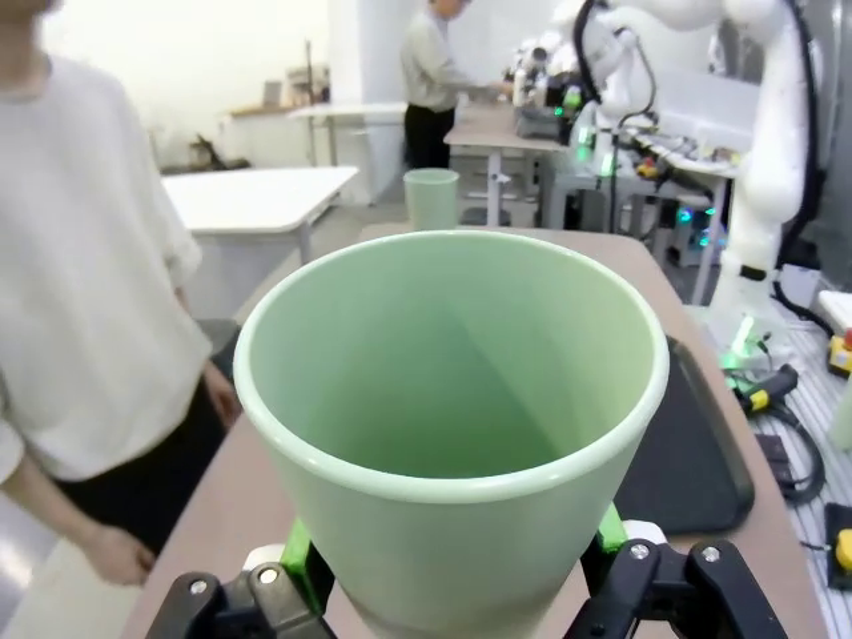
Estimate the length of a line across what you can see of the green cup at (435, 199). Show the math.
Physical span ≈ 8.2 cm
Edge pixels: (406, 199), (457, 199)
Apparent span = 457 - 406 = 51 px
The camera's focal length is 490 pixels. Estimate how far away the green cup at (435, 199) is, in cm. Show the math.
Depth = focal length × physical span / apparent span = 490 × 8.2 / 51 = 78.8 cm
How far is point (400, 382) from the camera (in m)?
0.133
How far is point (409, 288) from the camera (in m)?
0.121
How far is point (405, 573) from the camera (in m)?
0.075
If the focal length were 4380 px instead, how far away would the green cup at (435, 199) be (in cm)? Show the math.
Depth = focal length × physical span / apparent span = 4380 × 8.2 / 51 = 704.2 cm
